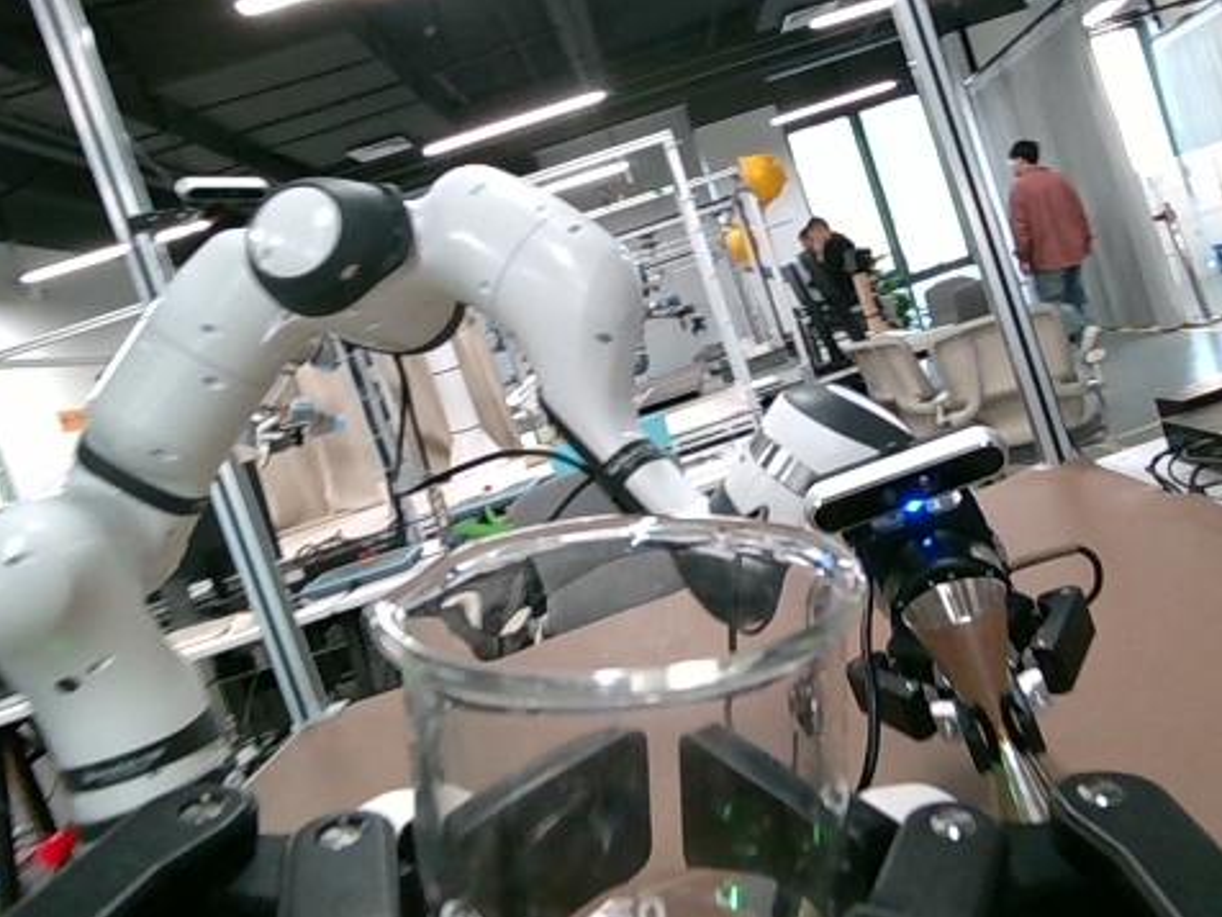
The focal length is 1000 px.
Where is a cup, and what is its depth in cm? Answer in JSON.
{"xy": [632, 707], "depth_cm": 8.9}
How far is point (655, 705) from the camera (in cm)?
8.9
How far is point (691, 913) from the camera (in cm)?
9.0
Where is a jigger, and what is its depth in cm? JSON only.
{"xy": [956, 617], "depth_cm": 50.6}
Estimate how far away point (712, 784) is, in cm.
9.2
